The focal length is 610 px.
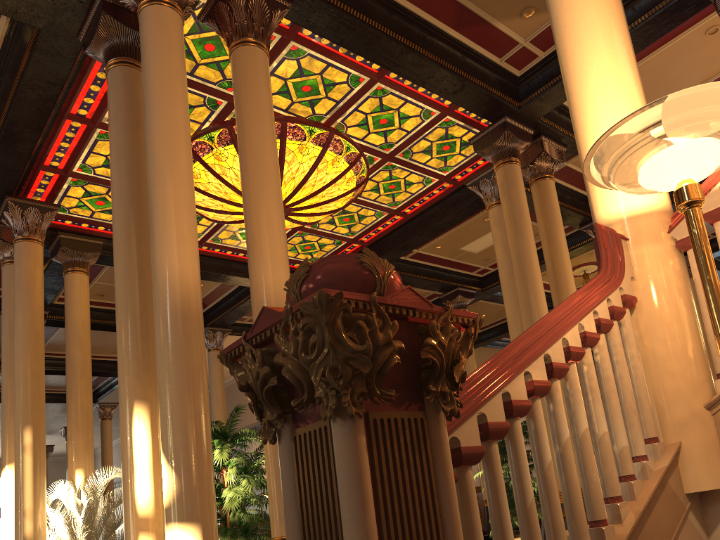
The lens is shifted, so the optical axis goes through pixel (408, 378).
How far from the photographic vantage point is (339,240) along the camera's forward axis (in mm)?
11622

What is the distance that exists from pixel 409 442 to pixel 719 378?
1738mm

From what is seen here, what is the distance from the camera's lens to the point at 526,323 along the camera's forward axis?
312 inches

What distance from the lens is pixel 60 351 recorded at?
15661 millimetres

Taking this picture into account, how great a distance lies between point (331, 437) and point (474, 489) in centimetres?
54

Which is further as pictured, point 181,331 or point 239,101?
point 239,101

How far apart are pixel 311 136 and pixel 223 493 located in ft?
17.0

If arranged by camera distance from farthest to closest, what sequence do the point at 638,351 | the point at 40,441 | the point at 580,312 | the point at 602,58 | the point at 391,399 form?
the point at 40,441, the point at 602,58, the point at 638,351, the point at 580,312, the point at 391,399

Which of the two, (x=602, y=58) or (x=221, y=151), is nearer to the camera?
(x=602, y=58)

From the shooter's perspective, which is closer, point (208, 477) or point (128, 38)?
point (208, 477)

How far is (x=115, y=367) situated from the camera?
17120mm

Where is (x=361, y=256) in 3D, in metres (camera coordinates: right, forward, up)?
(-0.11, 1.44, 0.29)

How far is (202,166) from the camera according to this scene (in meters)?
8.30

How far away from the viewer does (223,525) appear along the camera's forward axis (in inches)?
211

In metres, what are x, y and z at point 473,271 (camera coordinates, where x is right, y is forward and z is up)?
(1.52, 14.50, 2.54)

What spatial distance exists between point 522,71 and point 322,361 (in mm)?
7788

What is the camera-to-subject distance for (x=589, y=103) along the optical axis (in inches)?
114

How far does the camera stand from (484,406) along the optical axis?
5.81 ft

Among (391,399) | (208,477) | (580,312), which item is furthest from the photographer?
(208,477)

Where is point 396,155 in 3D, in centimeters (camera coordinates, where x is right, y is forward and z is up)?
(-22, 924, 337)

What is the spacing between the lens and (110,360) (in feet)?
55.6

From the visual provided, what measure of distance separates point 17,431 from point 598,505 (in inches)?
318

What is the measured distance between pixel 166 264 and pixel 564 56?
3.08 meters
